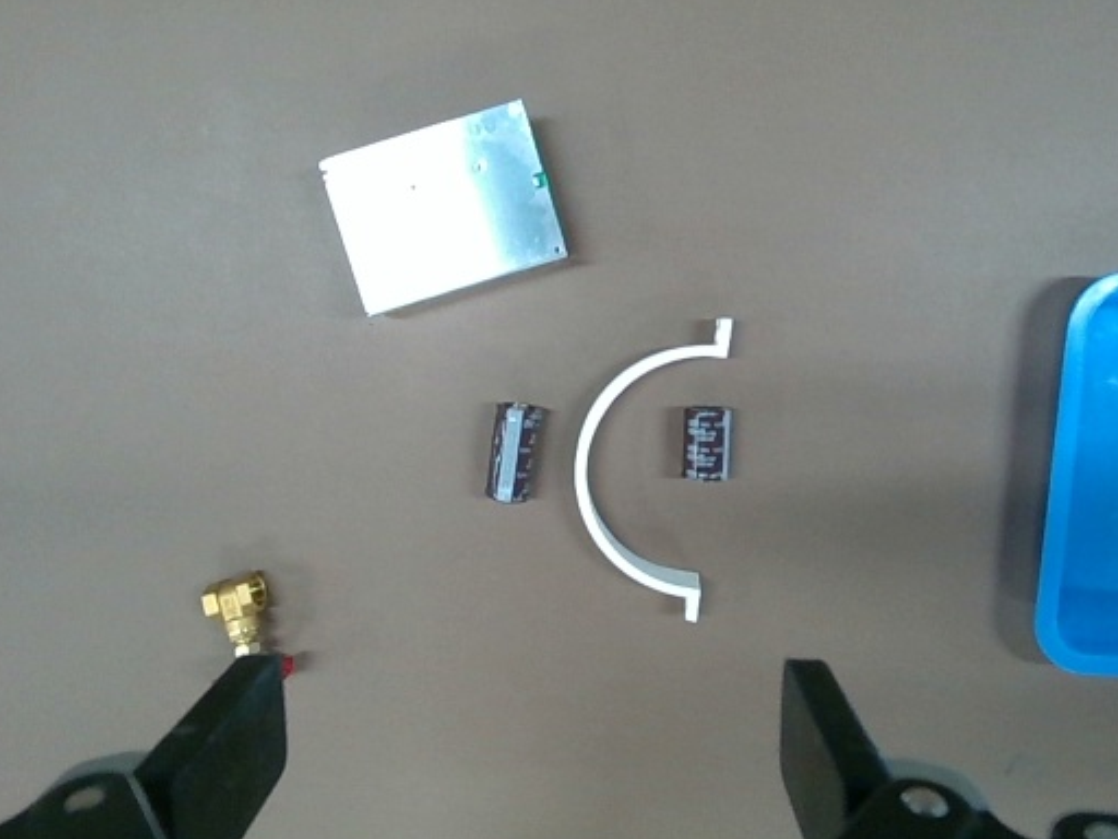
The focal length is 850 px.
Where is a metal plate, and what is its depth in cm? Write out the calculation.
Pixel: (444, 206)
Opposite edges: (343, 238), (546, 177)
Size in pixels = √((546 - 343)² + (238 - 177)²) = 212 px
True size ≈ 13.0 cm
Depth = focal length · true size / size in pixels = 850 · 13.0 / 212 = 52.1 cm
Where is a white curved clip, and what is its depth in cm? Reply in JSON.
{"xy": [673, 582], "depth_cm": 55.5}
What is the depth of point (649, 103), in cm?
54.8
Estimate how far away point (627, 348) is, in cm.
56.3
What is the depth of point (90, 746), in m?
0.591
